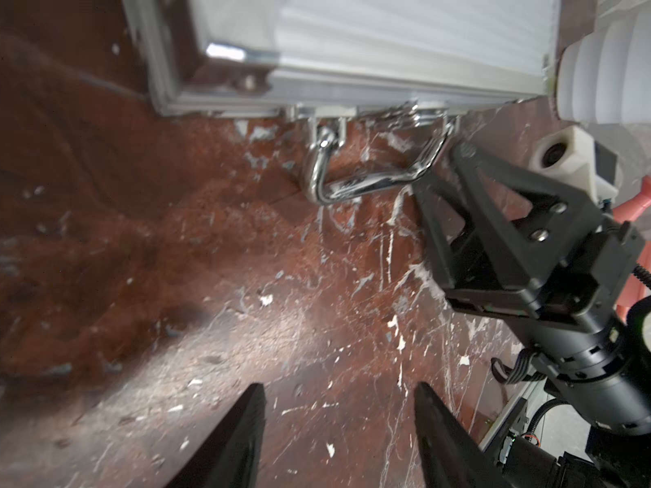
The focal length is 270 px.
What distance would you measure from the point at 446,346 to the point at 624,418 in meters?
0.121

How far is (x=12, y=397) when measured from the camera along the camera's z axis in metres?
0.086

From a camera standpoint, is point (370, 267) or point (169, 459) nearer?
point (169, 459)

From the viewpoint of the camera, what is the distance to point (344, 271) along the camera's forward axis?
6.43 inches

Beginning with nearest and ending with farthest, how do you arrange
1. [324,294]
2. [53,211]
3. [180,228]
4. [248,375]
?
[53,211] → [180,228] → [248,375] → [324,294]

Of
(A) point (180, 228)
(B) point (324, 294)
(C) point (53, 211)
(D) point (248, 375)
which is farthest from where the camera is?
(B) point (324, 294)

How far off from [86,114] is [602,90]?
0.496 meters

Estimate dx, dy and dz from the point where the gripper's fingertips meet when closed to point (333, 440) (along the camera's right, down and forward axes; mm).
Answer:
(1, 70, 83)

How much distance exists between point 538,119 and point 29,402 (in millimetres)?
478

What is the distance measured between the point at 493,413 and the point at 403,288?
332 millimetres

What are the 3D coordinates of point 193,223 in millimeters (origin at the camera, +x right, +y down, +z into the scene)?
(-51, -8, 109)

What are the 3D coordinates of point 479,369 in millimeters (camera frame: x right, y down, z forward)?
(188, 143, 327)

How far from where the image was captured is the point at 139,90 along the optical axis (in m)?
0.093

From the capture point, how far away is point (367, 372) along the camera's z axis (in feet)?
0.625

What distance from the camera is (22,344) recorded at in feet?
0.280

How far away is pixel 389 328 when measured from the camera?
20.0 cm

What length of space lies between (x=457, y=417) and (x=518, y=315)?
8.39 inches

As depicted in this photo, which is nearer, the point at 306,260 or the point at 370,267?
the point at 306,260

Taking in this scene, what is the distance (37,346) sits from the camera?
0.087 m

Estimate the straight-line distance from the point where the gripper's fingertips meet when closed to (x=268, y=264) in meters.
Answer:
0.063

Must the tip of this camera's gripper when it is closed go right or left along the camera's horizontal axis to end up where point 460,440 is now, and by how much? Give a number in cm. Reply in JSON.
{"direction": "right", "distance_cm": 2.9}

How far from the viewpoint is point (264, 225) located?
0.127 meters

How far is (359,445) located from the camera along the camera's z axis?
197 millimetres

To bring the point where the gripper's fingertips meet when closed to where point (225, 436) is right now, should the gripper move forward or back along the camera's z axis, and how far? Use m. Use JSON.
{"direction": "back", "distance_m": 0.024}

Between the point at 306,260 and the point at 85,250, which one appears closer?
the point at 85,250

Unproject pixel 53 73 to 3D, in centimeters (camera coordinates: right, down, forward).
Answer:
(-7.7, -4.5, 8.1)

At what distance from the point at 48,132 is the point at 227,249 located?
0.062 m
